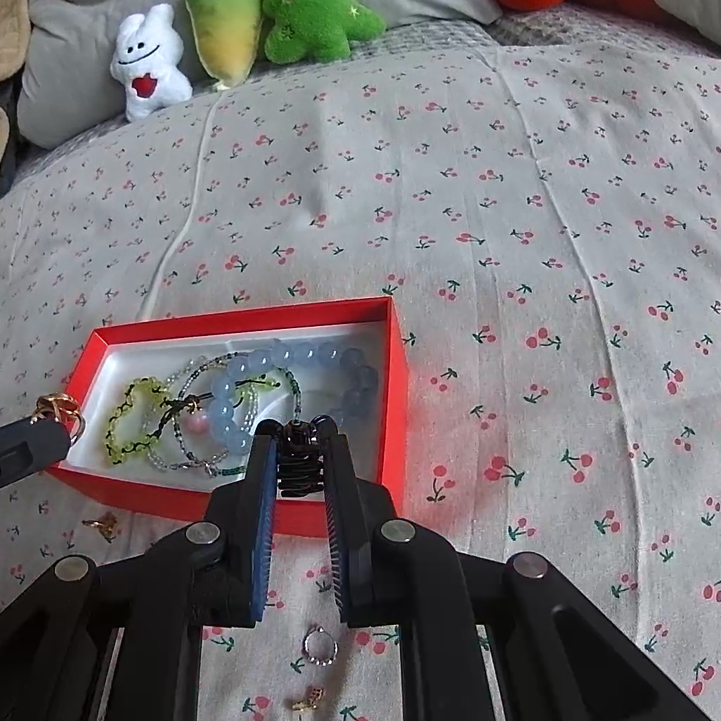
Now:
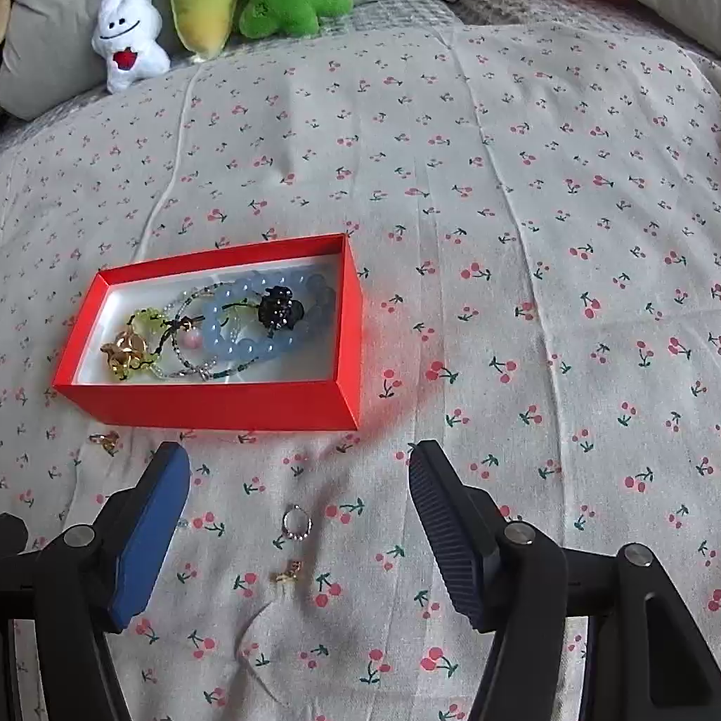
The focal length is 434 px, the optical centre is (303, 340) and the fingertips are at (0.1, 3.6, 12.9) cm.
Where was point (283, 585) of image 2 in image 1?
[300, 714]
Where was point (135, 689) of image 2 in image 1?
out of view
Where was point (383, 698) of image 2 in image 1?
out of view
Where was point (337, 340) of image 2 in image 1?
[382, 426]
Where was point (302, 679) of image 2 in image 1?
out of view
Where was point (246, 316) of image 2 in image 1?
[264, 396]
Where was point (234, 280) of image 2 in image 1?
[251, 349]
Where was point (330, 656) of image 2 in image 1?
out of view
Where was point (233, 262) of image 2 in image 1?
[251, 327]
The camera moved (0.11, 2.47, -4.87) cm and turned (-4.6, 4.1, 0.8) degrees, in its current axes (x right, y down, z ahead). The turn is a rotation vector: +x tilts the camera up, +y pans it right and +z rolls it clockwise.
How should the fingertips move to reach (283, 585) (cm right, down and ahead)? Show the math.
Same point in image 1: (300, 714)
Lens distortion: too large to triangulate
Estimated depth ≈ 19.6 cm
Right of the camera ≈ -1.0 cm
Down from the camera ≈ 12.5 cm
From the fingertips = (right, down, depth) - fingertips = (-1.0, 12.5, 19.6) - (0.1, 3.6, 12.9) = (-1.1, 8.9, 6.7) cm
Between the fingers? no
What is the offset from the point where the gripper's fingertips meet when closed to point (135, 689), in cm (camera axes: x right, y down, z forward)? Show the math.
Same point in image 1: out of view, so can't triangulate
Estimated depth ≈ 16.8 cm
Right of the camera ≈ -9.3 cm
Down from the camera ≈ 19.3 cm
From the fingertips = (right, down, depth) - fingertips = (-9.3, 19.3, 16.8) - (0.1, 3.6, 12.9) = (-9.4, 15.7, 3.9) cm
Between the fingers? no
